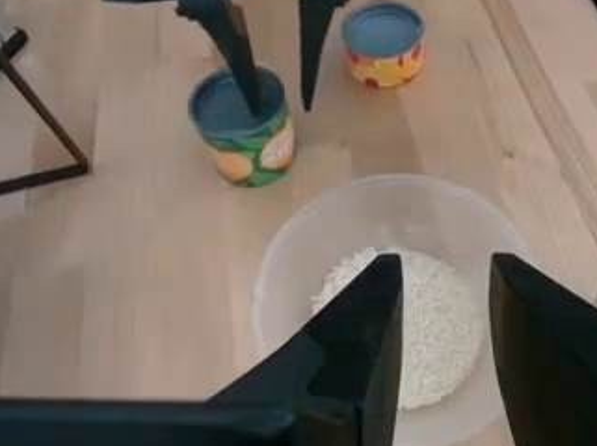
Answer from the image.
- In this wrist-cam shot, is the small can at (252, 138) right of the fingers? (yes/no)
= no
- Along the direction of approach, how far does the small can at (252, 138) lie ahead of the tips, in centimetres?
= 27.3
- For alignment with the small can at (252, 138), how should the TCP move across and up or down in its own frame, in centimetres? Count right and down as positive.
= [-9.8, 5.6]
